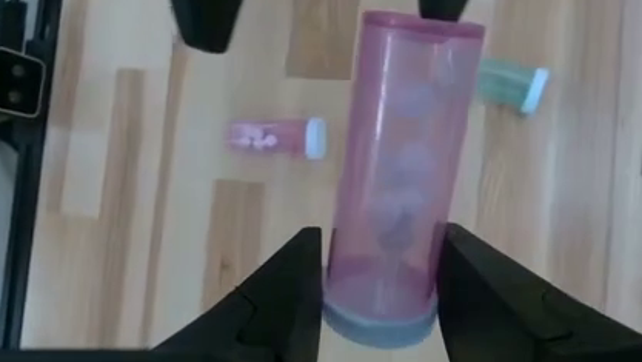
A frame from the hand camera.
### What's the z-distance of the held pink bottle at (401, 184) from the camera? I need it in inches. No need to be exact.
approximately 4 inches

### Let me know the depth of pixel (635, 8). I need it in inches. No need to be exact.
approximately 12 inches

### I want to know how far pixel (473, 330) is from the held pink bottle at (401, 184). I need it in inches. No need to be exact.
approximately 1 inch

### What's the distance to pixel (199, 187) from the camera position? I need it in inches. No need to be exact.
approximately 14 inches

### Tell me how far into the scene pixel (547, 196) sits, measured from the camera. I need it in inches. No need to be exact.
approximately 12 inches

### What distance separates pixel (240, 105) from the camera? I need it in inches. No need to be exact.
approximately 14 inches

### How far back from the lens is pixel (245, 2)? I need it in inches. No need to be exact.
approximately 14 inches

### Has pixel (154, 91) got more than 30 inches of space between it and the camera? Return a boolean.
false

